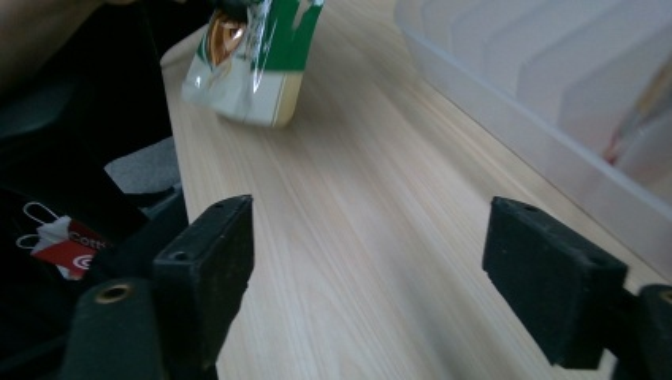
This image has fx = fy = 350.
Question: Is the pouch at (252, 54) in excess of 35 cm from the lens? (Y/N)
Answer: N

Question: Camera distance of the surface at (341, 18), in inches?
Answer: about 13.1 in

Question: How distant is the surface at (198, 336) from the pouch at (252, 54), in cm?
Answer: about 20.3 cm

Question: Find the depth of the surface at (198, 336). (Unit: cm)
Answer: about 6.6 cm

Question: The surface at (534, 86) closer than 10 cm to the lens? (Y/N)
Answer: N

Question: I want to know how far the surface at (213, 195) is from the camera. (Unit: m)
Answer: about 0.268 m

